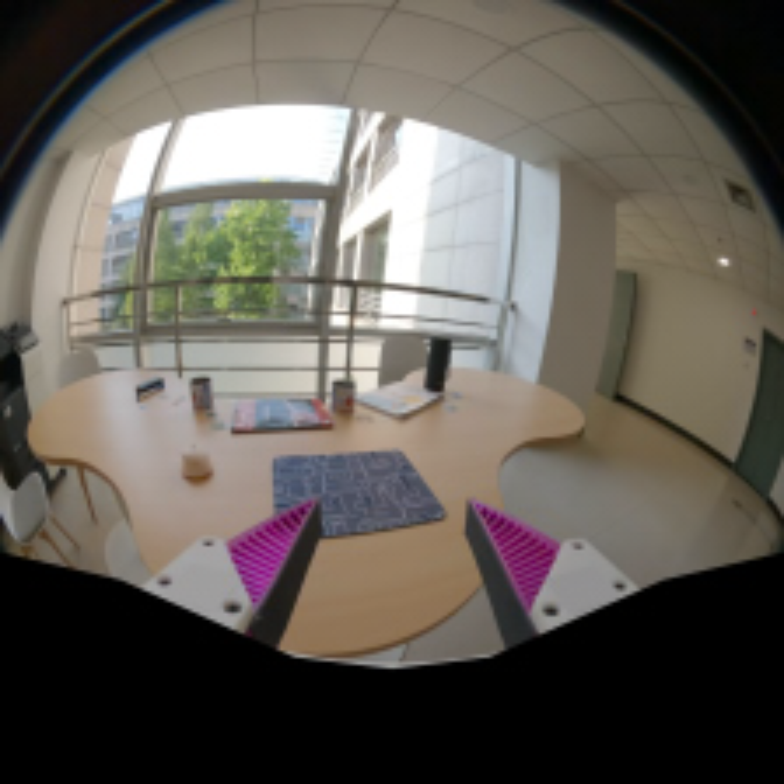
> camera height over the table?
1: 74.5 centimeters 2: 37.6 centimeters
2
